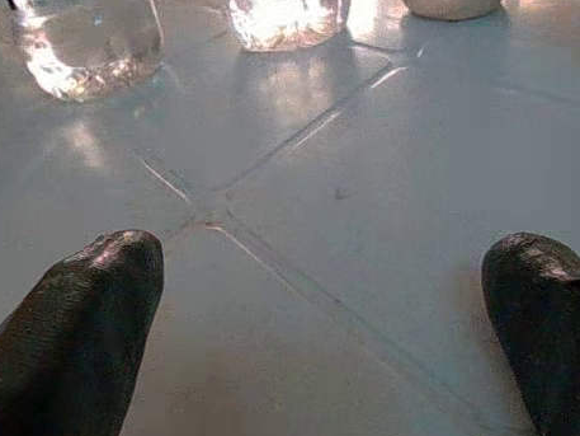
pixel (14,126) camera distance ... 9.0 inches.
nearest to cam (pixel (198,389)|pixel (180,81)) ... Pixel (198,389).
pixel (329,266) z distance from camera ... 4.9 inches.
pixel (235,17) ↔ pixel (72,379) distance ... 8.1 inches.
